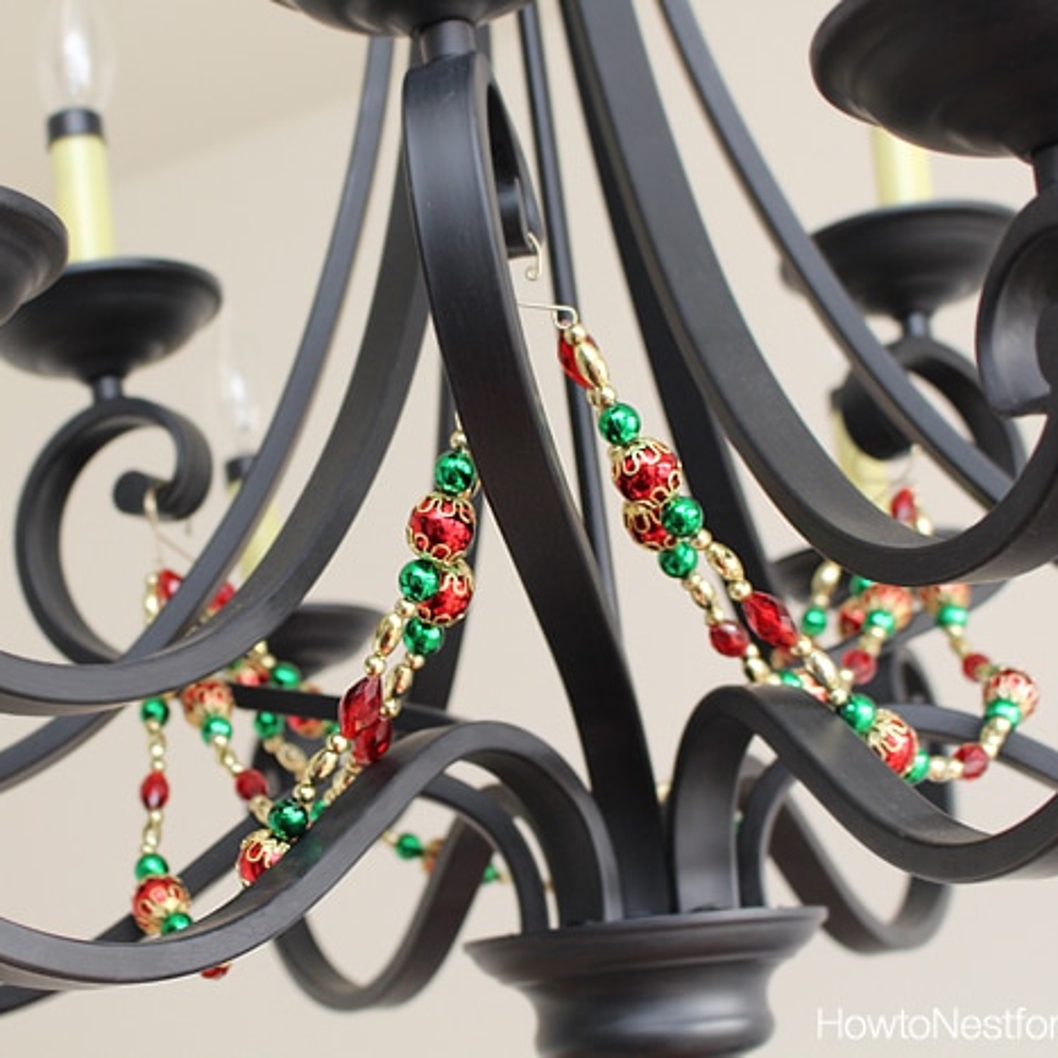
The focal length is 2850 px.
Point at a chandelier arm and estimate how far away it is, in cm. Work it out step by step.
Pixel: (519, 438)
Opposite edges: (424, 37), (649, 907)
Size in the image = √((649 − 424)² + (907 − 37)²) = 899 px
Actual size ≈ 25.8 cm
Distance = focal length × actual size ÷ size in the image = 2850 × 25.8 ÷ 899 = 81.8 cm
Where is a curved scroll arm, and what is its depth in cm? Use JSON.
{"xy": [21, 685], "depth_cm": 81.9}
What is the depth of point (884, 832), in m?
0.811
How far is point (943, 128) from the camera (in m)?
0.798
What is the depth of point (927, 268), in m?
1.120
